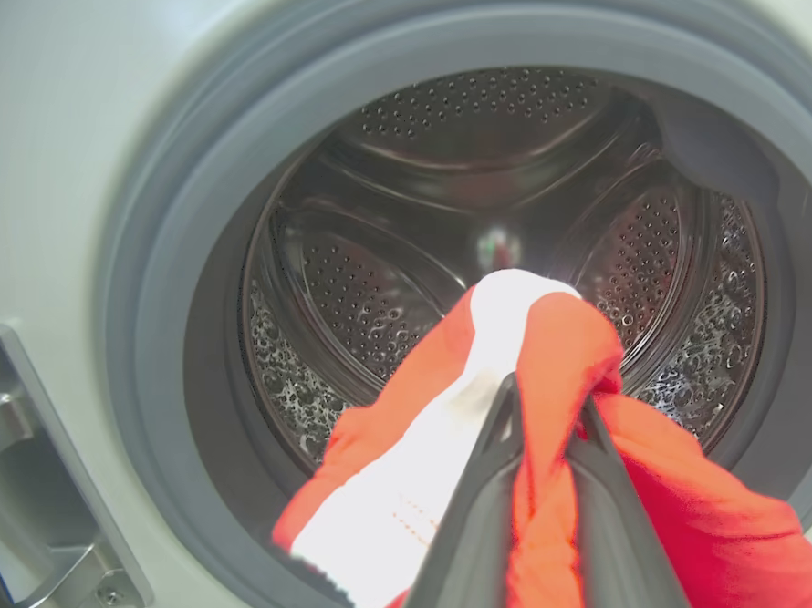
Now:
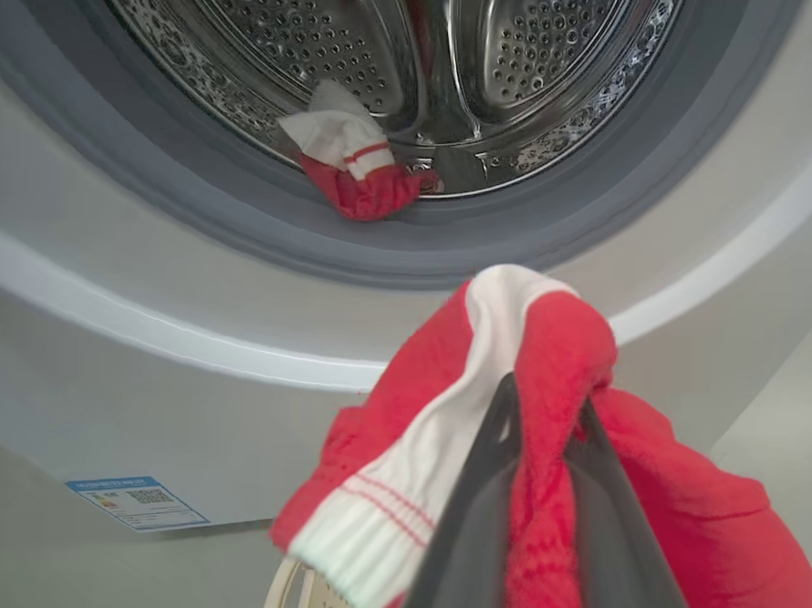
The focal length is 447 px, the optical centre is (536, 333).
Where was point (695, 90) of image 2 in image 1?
[791, 478]
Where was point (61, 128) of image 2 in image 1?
[232, 574]
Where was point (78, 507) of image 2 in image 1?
out of view
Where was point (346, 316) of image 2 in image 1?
out of view
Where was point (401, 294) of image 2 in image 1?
out of view
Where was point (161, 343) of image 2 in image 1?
out of view
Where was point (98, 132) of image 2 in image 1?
[263, 571]
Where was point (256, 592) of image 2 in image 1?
out of view
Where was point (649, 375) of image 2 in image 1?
out of view
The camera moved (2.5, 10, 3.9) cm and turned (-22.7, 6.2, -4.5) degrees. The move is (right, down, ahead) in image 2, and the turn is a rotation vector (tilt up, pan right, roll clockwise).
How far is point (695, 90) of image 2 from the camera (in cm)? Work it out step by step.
In image 1: (791, 478)
Lens distortion: small
With the camera's turn undone = (791, 478) rotated by (22.7, -6.2, 4.5) degrees = (715, 309)
Parallax in y = 309 - 90 = 219 px
Pixels from centre = 309 - 333 = -24 px
Depth = (focal length * move down - pixels from centre * move ahead) / parallax = (447 * 10 - (-24) * 3.9) / 219 = (4470 - (-93.6)) / 219 = 4563.6 / 219 = 20.8 cm
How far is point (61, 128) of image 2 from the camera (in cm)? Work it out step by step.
In image 1: (232, 574)
Lens distortion: too large to triangulate
Estimated depth ≈ 16.9 cm
